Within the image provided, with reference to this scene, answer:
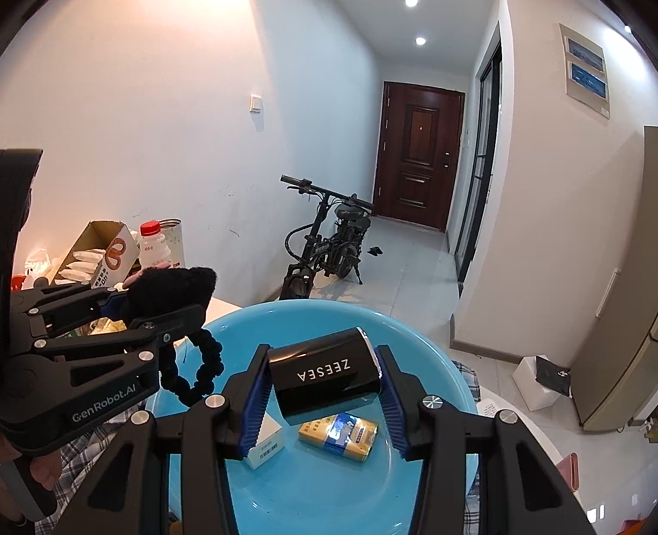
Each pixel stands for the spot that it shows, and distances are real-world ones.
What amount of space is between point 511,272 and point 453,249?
5.993 feet

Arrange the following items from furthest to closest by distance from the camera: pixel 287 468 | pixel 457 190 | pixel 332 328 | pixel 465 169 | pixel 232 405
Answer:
pixel 457 190 → pixel 465 169 → pixel 332 328 → pixel 287 468 → pixel 232 405

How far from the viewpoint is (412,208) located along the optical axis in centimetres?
373.6

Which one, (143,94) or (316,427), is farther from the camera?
(143,94)

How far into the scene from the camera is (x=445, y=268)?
2558 mm

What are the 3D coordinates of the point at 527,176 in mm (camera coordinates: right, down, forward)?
(968, -459, 964)

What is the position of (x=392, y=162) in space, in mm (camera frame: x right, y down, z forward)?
(929, -1543, 3583)

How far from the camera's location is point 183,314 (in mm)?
136

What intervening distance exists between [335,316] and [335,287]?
1.727m

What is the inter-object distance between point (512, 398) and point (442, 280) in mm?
1366

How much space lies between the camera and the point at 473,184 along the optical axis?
7.719 ft

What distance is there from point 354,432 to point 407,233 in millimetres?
3442

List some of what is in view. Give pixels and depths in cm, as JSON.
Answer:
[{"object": "blue plastic basin", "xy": [323, 499], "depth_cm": 19.7}, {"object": "black ZEESEA box", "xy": [323, 374], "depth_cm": 9.1}, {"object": "white box", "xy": [265, 440], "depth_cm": 21.7}, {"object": "toy", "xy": [168, 288], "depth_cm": 12.7}, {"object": "yellow-blue pack", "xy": [338, 435], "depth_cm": 25.5}]

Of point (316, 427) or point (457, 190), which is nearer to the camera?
point (316, 427)

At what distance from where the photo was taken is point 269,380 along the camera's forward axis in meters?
0.101

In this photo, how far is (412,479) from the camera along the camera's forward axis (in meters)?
0.190

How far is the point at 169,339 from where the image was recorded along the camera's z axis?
120 millimetres

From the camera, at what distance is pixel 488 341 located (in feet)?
4.420
